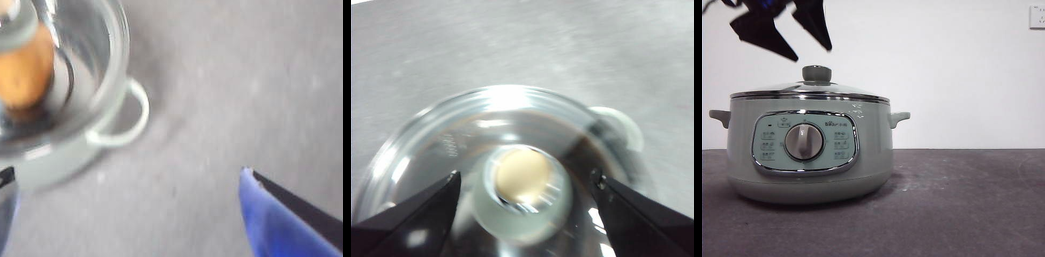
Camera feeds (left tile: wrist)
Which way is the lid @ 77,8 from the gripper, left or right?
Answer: From what I can see, left.
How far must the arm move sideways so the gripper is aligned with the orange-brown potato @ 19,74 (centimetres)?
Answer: Looks like 10.8 cm to the left.
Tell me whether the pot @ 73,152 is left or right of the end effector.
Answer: I'd say left.
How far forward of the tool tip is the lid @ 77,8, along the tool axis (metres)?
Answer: Around 0.321 m to go.
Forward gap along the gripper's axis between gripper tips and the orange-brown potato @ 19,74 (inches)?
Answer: About 10.6 in, forward only.
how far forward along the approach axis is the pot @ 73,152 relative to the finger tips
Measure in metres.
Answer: About 0.223 m.
